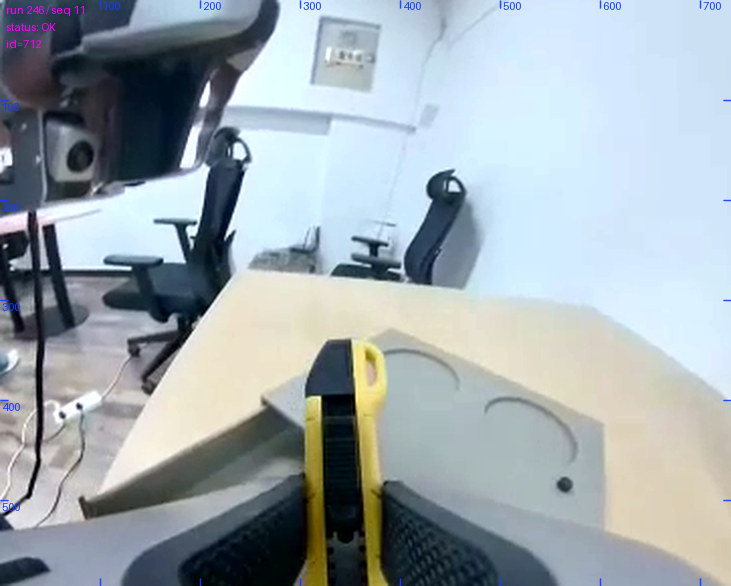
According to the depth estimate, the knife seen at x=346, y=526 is 8 centimeters from the camera.
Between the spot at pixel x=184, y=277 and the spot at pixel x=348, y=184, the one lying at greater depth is the spot at pixel x=348, y=184.
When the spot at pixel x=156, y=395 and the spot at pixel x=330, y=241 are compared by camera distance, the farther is the spot at pixel x=330, y=241.
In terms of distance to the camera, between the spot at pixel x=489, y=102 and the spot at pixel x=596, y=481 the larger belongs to the spot at pixel x=489, y=102.
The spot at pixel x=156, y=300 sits 114 centimeters from the camera.
